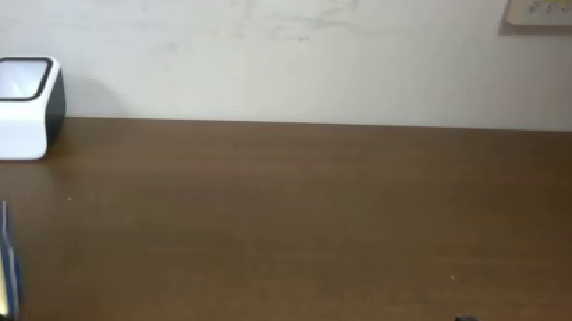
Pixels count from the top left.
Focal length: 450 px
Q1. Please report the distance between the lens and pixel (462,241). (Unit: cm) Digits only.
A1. 42.4

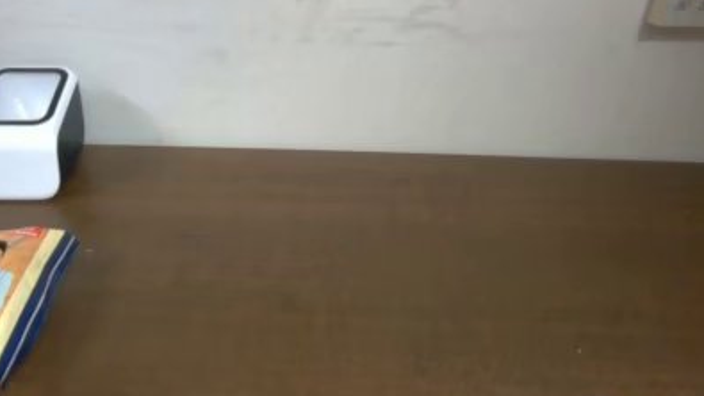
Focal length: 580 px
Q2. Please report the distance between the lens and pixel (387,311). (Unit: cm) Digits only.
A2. 39.3

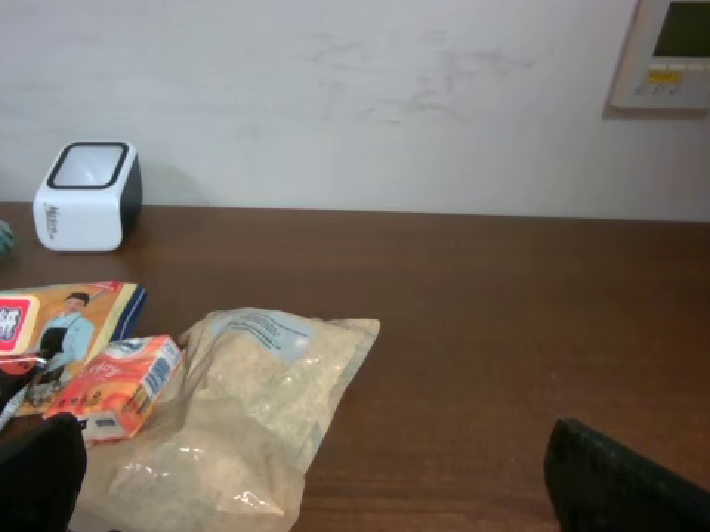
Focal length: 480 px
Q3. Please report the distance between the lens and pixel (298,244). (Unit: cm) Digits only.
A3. 53.8

